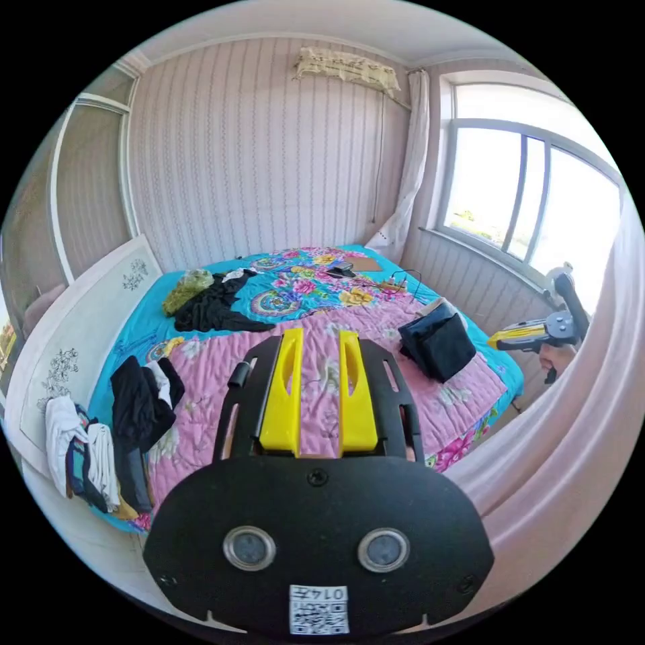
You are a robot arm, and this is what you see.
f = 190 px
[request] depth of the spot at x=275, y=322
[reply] about 112.6 cm
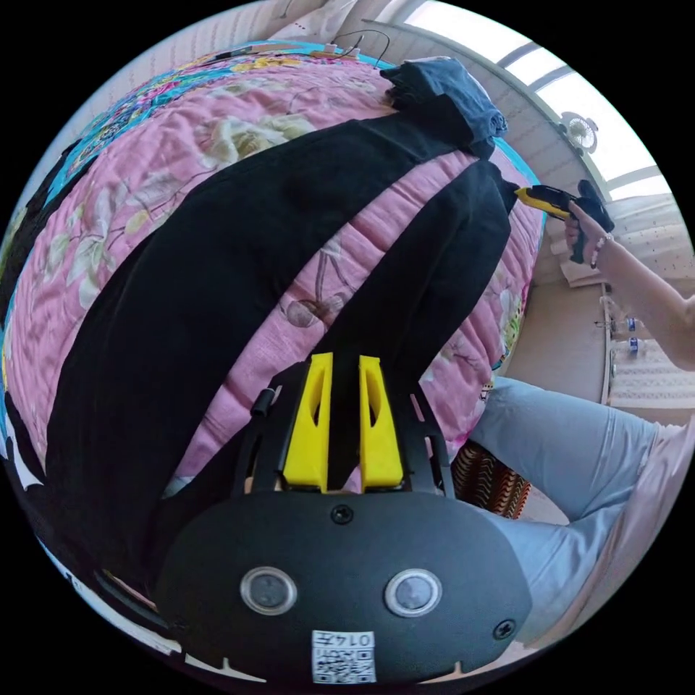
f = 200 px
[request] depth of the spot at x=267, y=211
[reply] about 18.3 cm
